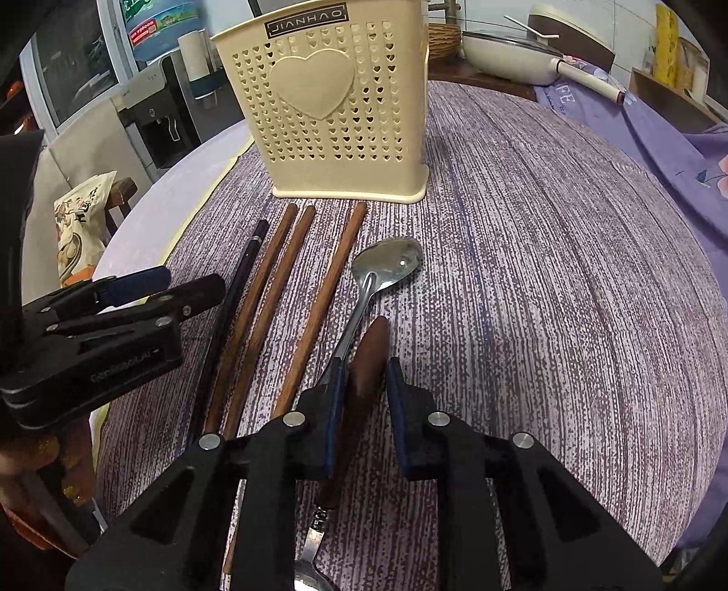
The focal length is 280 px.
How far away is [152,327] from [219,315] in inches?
3.21

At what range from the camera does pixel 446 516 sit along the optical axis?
42 mm

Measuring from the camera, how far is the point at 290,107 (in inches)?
6.09

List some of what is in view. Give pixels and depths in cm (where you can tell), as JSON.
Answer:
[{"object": "white pan", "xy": [514, 50]}, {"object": "wooden-handled utensil", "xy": [371, 359], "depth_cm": 12.0}]

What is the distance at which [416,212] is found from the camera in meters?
0.194

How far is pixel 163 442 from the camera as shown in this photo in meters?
0.114

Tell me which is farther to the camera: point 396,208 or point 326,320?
point 396,208

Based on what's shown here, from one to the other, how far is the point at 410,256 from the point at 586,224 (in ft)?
0.520

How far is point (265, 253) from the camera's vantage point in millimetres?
183

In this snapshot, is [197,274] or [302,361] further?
[197,274]

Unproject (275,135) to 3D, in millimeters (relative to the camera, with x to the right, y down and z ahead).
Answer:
(-67, -119, 181)

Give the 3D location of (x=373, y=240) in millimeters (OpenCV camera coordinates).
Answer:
(6, -34, 182)

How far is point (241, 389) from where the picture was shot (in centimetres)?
13.0

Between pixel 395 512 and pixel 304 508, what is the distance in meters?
0.040

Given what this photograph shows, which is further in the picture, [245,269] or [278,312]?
[245,269]

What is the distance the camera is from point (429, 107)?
337 mm

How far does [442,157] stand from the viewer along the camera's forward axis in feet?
0.786

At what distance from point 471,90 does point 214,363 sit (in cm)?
57.0
